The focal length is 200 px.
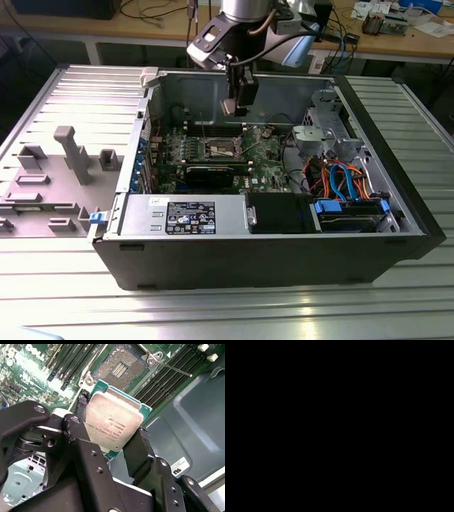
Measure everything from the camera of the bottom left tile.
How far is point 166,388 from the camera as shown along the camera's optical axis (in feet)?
0.939

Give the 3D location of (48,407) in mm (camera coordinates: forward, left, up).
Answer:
(287, 96, 30)

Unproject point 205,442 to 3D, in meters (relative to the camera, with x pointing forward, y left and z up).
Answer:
(0.215, -0.098, -0.016)

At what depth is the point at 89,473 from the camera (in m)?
0.074

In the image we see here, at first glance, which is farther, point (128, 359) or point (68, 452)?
point (128, 359)

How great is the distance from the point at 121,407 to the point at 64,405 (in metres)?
0.168

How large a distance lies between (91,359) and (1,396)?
142mm

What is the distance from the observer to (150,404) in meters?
0.299

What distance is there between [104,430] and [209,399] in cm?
16.5

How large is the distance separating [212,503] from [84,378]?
0.212 m

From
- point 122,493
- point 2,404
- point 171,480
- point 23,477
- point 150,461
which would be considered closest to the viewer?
point 122,493

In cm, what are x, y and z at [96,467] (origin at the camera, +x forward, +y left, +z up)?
(7.9, 0.7, -1.6)

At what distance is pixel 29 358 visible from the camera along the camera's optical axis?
24.8 centimetres

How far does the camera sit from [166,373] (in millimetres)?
278

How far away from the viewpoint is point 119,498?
7.1 cm

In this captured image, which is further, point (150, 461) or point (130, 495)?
point (150, 461)

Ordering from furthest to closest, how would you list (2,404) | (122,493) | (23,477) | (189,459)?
1. (2,404)
2. (23,477)
3. (189,459)
4. (122,493)

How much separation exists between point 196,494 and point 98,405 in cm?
8.1

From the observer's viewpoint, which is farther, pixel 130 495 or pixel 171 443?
pixel 171 443

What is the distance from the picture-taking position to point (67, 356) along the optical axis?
9.81 inches

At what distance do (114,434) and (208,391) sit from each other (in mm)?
170

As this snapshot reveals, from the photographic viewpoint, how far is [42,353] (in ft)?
0.810

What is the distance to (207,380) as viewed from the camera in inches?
10.74
